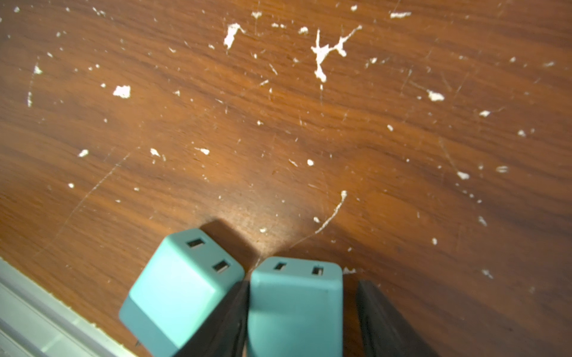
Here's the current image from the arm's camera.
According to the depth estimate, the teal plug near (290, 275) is 8.5 cm from the camera.
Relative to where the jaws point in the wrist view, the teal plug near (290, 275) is 1.6 cm up.
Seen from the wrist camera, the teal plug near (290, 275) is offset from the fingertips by 0.5 cm to the left.
